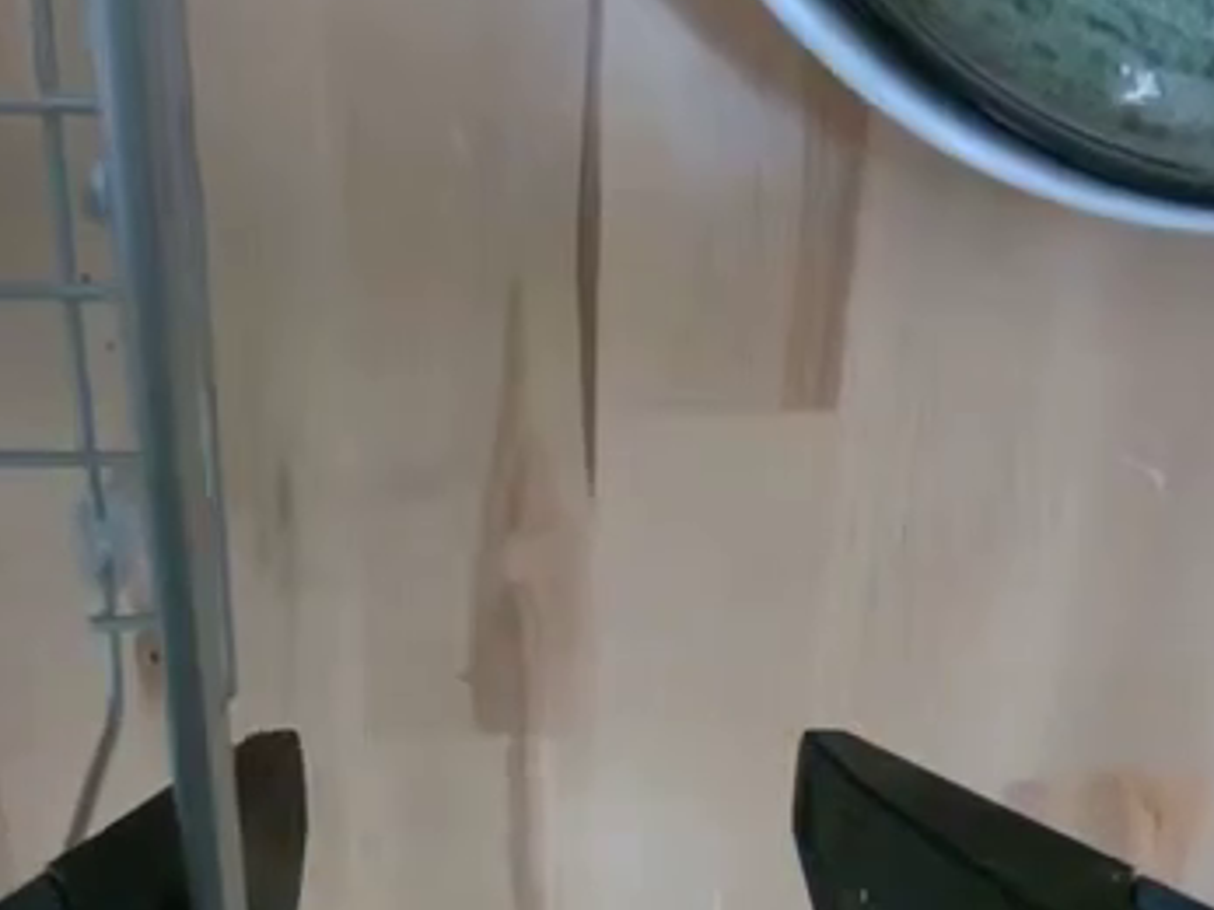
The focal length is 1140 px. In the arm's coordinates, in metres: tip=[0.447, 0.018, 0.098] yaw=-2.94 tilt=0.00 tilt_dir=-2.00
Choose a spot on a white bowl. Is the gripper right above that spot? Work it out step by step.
White bowl: pixel (911, 99)
Where the gripper would land: (508, 494)
Error right in the image ~ 0.052 m
Error up in the image ~ 0.064 m
Image right, in the arm's axes = (cos(yaw), sin(yaw)) = (cos(-2.94), sin(-2.94)) = (-0.980, -0.200)
Image up, in the arm's axes = (-sin(yaw), cos(yaw)) = (0.200, -0.980)
Move = error right * image right + error up * image up = 0.052 * (-0.980, -0.200) + 0.064 * (0.200, -0.980) = (-0.038, -0.073) m
Target = tip + move = (0.447, 0.018) + (-0.038, -0.073) = (0.409, -0.055) m
Distance to move = sqrt((-0.038)**2 + (-0.073)**2) = 0.082 m
Lined up (within 0.02 m)? 0.082 >= 0.02, so no
